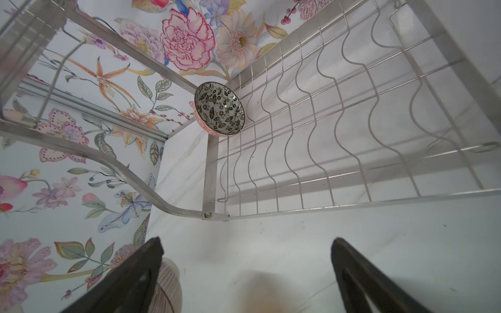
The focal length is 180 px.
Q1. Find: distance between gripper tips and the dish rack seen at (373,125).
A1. 23.4cm

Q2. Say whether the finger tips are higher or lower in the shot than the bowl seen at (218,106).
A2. lower

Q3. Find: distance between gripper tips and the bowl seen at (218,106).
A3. 35.1cm

